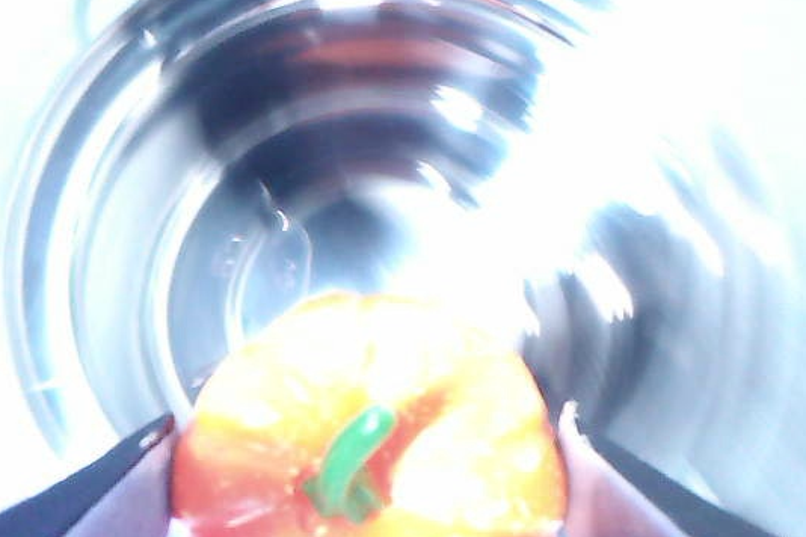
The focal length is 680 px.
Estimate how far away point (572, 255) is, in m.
0.315
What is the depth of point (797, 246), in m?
0.335
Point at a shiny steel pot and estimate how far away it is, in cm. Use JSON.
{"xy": [328, 198], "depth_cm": 31.8}
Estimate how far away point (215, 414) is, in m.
0.119
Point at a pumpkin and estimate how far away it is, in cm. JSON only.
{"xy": [372, 507], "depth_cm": 11.5}
